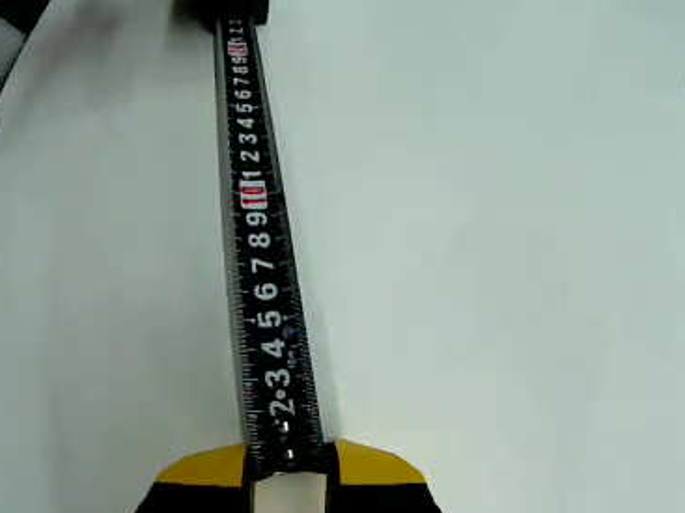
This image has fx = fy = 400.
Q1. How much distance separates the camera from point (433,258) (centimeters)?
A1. 15.6 centimeters.

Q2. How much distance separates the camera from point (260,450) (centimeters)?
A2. 10.5 centimeters.

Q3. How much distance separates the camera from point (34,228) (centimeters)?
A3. 15.5 centimeters.

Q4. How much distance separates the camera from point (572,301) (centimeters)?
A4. 15.2 centimeters.

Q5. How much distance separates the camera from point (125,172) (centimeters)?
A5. 16.7 centimeters.

